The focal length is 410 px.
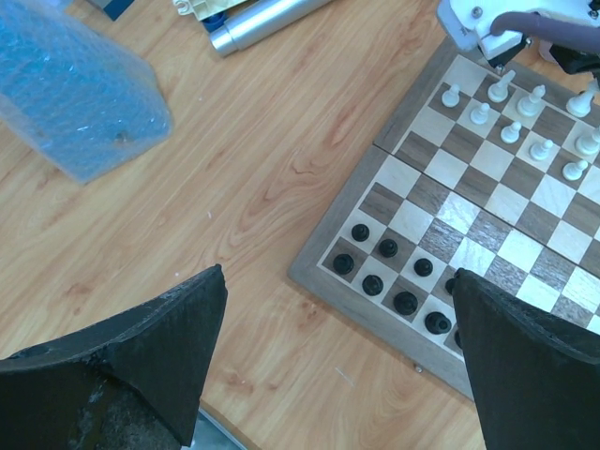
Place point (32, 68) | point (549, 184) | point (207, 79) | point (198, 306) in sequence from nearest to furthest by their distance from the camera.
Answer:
point (198, 306) → point (32, 68) → point (549, 184) → point (207, 79)

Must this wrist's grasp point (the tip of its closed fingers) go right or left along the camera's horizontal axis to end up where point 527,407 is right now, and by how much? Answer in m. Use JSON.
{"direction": "right", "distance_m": 0.036}

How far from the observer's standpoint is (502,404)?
0.321 feet

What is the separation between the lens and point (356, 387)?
1.164 feet

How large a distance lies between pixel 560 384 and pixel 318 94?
38.5 cm

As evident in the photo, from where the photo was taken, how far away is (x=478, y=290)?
0.386 feet

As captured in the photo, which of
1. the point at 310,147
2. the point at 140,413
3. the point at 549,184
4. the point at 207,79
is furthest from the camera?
the point at 207,79

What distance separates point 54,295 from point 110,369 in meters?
0.400

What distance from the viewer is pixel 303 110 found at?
1.370 ft

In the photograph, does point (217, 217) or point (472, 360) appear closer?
point (472, 360)

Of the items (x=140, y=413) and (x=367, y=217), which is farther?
(x=367, y=217)

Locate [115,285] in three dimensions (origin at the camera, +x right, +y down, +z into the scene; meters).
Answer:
(-0.177, 0.059, 0.411)

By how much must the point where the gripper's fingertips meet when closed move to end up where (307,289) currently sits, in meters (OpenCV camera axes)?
(-0.008, 0.037, 0.208)

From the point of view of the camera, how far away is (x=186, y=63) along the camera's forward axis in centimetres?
45.1

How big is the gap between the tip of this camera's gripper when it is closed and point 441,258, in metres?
0.220

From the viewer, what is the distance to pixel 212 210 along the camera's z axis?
41.1 cm

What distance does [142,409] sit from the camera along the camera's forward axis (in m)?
0.090

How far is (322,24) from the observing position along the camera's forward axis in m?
0.435

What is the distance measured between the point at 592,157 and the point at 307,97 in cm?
27.6

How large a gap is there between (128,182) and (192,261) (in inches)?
4.28

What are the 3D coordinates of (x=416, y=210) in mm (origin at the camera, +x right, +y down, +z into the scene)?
(104, -13, 352)

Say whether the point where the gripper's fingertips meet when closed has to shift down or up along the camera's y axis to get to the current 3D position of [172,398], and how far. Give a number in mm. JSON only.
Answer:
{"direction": "down", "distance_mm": 25}

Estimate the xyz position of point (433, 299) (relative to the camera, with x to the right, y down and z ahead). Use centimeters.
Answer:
(11.4, 6.3, 33.5)

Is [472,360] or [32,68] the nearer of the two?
[472,360]

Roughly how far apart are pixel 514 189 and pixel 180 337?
12.84 inches

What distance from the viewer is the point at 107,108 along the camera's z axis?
364 mm

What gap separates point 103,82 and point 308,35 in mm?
209
